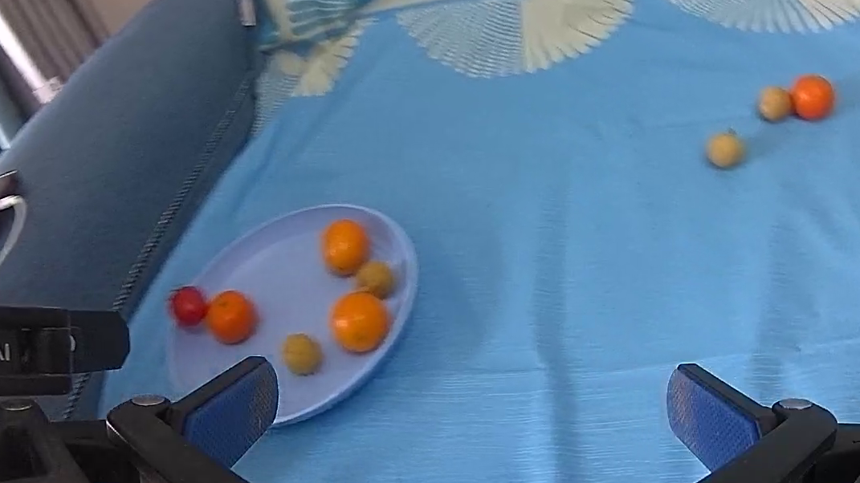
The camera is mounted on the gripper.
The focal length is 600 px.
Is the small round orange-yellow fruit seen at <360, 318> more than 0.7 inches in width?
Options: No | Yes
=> Yes
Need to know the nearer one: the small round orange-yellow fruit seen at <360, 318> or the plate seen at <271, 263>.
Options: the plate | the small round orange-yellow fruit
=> the small round orange-yellow fruit
